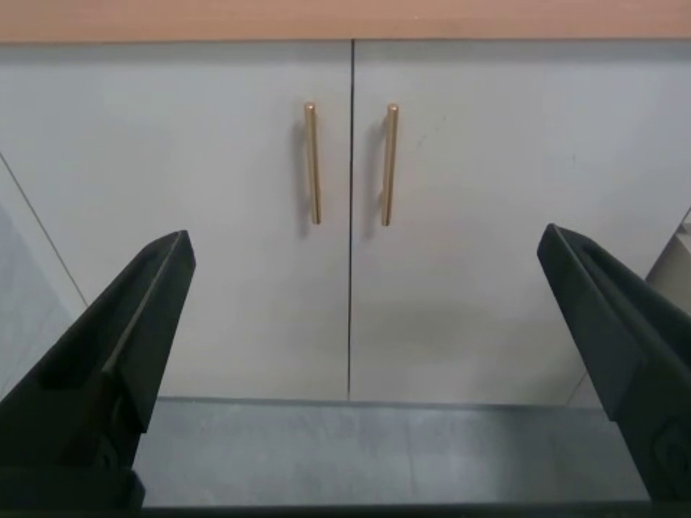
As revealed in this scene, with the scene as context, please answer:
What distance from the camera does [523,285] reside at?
2.125 ft

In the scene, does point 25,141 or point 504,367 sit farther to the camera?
point 504,367

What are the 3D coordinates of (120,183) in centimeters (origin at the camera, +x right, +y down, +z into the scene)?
(-25.5, -8.5, 52.2)

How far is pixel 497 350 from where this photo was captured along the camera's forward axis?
2.464ft

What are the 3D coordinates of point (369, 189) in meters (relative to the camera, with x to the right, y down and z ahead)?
(0.025, -0.079, 0.533)

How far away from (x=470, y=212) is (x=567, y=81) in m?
0.17

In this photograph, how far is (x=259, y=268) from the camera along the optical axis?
62.0cm

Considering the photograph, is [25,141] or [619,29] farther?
[25,141]

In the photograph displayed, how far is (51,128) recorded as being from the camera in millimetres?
476

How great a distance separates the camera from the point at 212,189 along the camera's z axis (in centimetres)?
53.0

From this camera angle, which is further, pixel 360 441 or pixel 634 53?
pixel 360 441

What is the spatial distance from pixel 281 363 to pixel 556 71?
1.866 feet

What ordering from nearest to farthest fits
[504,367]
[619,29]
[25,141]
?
[619,29]
[25,141]
[504,367]

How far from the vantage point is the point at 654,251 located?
0.61 metres

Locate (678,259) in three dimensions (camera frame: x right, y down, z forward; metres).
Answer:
(0.422, 0.001, 0.602)

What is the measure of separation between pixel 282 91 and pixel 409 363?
496 mm

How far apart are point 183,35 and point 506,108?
0.31 metres

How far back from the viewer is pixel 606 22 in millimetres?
416

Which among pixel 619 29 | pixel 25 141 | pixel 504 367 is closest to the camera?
pixel 619 29

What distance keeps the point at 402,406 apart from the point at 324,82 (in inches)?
27.50

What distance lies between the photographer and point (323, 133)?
0.48m

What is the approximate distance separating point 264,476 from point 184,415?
8.09 inches

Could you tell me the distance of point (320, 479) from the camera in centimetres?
84.8
